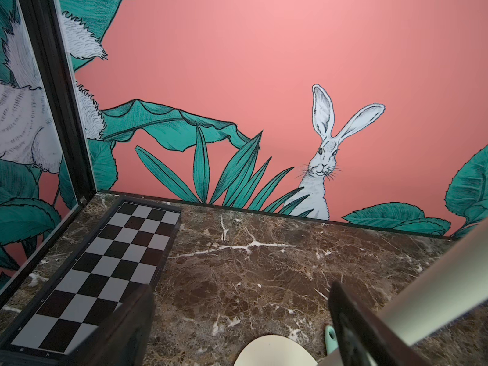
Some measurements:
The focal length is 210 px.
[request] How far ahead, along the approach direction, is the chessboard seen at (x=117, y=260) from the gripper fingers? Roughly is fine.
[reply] approximately 16 cm
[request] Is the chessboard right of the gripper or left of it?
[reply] left
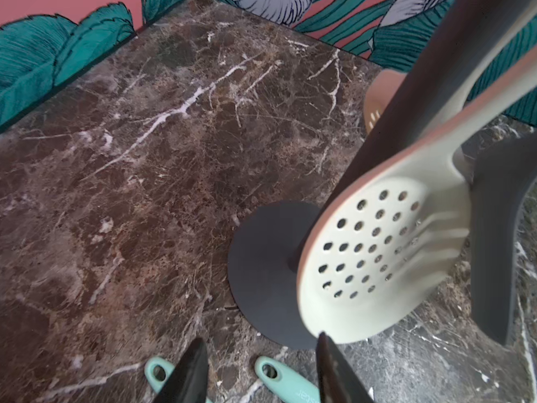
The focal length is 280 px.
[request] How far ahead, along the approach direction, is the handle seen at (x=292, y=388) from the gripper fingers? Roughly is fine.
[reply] approximately 7 cm
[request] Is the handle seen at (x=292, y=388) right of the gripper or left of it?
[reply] right
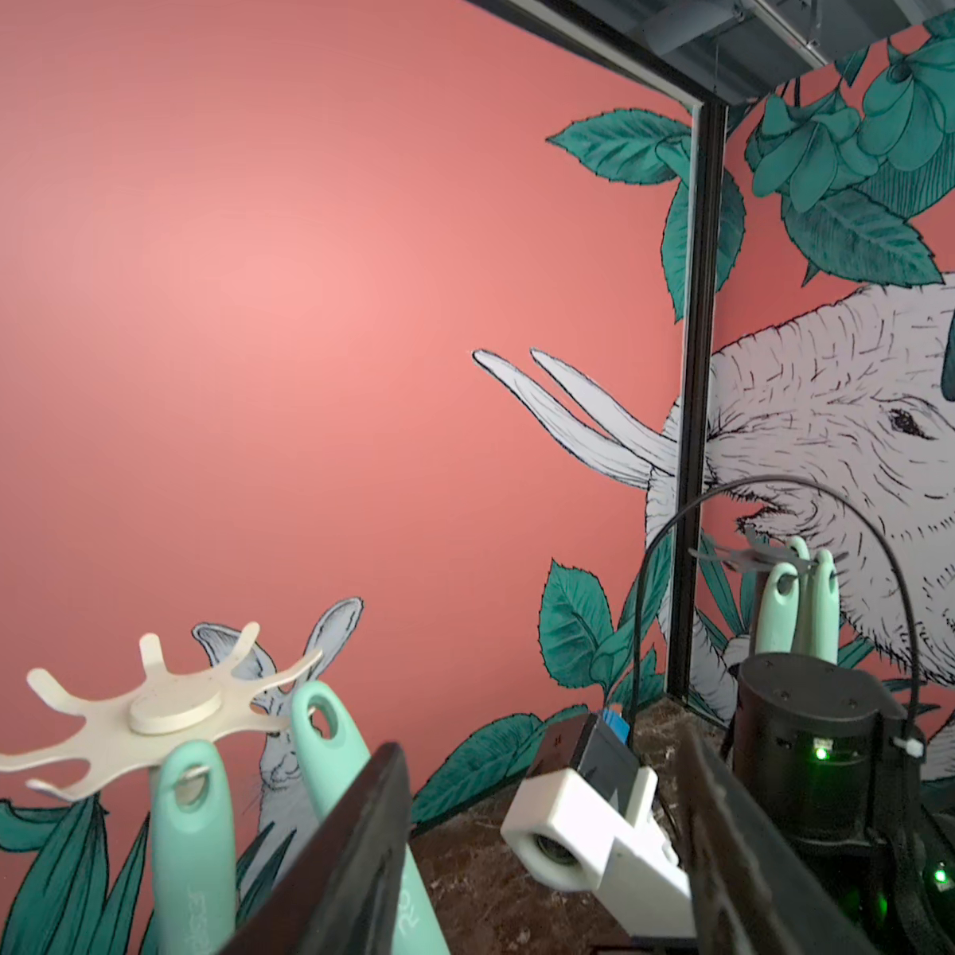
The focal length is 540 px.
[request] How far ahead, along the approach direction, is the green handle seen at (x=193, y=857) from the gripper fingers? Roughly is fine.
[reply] approximately 3 cm
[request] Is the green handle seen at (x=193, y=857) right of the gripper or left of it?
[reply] left
